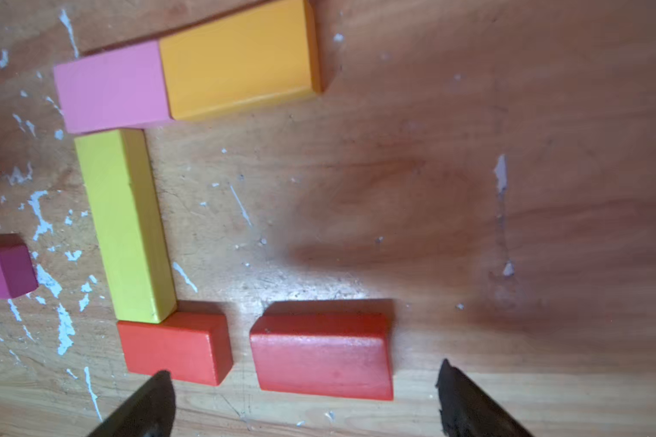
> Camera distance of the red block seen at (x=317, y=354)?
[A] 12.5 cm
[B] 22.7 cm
[A]
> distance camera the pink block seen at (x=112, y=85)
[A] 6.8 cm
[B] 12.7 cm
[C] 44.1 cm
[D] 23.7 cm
[B]
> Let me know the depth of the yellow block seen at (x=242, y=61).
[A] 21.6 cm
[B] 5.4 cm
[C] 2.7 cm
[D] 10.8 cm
[D]
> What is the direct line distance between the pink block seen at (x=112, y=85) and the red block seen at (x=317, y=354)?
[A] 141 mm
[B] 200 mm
[A]
